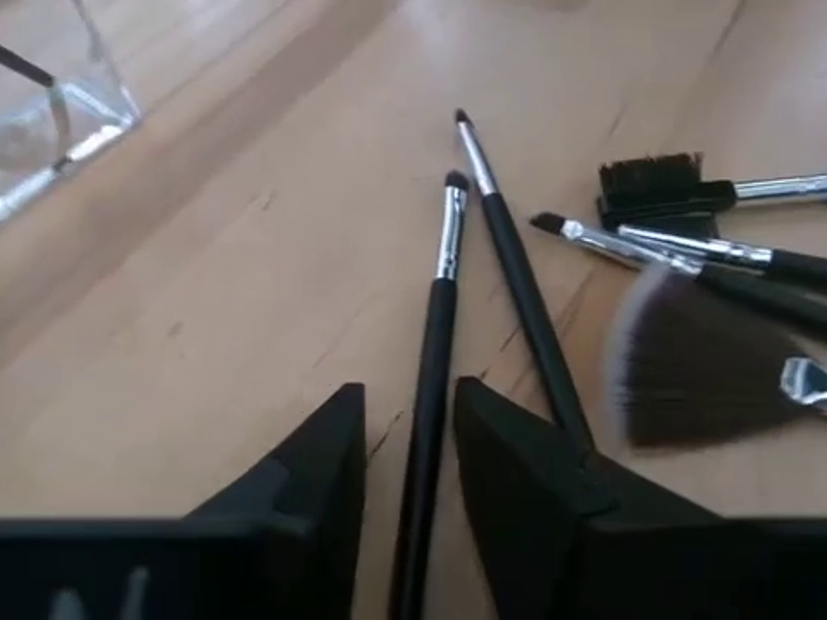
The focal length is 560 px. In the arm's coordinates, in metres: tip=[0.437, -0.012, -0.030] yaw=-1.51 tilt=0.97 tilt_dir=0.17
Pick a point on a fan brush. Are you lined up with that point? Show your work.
Fan brush: pixel (686, 360)
Where the gripper would land if it went straight down: (414, 411)
Offset right in the image ≈ 0.052 m
Offset up in the image ≈ 0.006 m
Image right, in the arm's axes = (cos(yaw), sin(yaw)) = (cos(-1.51), sin(-1.51)) = (0.061, -0.998)
Image up, in the arm's axes = (-sin(yaw), cos(yaw)) = (0.998, 0.061)
Move = offset right * image right + offset up * image up = 0.052 * (0.061, -0.998) + 0.006 * (0.998, 0.061) = (0.009, -0.052) m
Target = tip + move = (0.437, -0.012) + (0.009, -0.052) = (0.446, -0.064) m
Distance to move = sqrt(0.009^2 + (-0.052)^2) = 0.053 m
Lined up (within 0.02 m)? 0.053 >= 0.02, so no
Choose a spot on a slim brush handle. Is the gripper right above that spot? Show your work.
Slim brush handle: pixel (421, 465)
Where the gripper would land if it went straight down: (414, 411)
Offset right in the image ≈ 0.001 m
Offset up in the image ≈ -0.013 m
Image right, in the arm's axes = (cos(yaw), sin(yaw)) = (cos(-1.51), sin(-1.51)) = (0.061, -0.998)
Image up, in the arm's axes = (-sin(yaw), cos(yaw)) = (0.998, 0.061)
Move = offset right * image right + offset up * image up = 0.001 * (0.061, -0.998) + (-0.013) * (0.998, 0.061) = (-0.013, -0.002) m
Target = tip + move = (0.437, -0.012) + (-0.013, -0.002) = (0.424, -0.014) m
Distance to move = sqrt((-0.013)^2 + (-0.002)^2) = 0.013 m
Lined up (within 0.02 m)? 0.013 < 0.02, so yes
